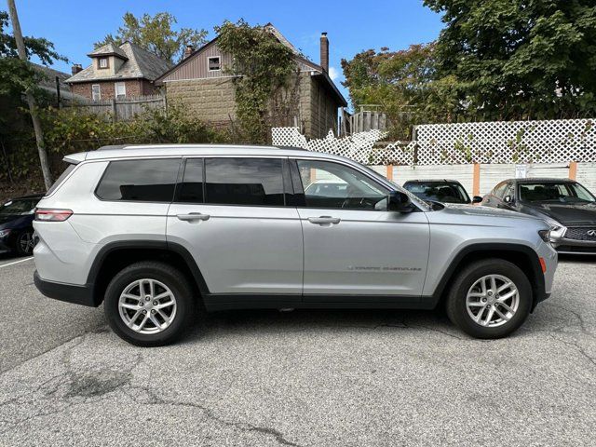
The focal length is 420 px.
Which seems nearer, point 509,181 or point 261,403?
point 261,403

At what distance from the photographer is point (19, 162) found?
1614cm

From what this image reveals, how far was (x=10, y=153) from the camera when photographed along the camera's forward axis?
1606 centimetres

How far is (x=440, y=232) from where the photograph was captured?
3.91 meters

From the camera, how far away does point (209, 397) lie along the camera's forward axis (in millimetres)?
3090

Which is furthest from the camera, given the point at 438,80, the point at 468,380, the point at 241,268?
the point at 438,80

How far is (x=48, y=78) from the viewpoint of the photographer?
49.9 ft

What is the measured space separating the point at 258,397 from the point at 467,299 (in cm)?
214

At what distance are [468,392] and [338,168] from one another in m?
2.19

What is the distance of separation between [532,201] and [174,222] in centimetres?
702

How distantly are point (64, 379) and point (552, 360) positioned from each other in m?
4.03

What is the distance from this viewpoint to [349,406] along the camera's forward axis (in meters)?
2.95

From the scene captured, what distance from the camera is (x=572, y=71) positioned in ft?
38.5

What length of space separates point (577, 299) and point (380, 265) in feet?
10.0

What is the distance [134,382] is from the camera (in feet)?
10.9

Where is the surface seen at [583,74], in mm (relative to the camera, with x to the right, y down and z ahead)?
(7962, -4143, 11844)

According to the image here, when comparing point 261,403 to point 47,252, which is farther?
point 47,252

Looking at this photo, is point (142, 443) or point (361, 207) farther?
point (361, 207)

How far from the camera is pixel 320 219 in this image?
152 inches

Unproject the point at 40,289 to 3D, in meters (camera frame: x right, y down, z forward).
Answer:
(-2.44, 0.62, 4.03)

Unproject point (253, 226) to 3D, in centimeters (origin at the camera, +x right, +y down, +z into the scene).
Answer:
(-40, 3, 385)

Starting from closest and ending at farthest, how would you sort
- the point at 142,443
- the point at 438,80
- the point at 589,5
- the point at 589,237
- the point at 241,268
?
the point at 142,443 → the point at 241,268 → the point at 589,237 → the point at 589,5 → the point at 438,80

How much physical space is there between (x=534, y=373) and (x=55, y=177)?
56.7 feet
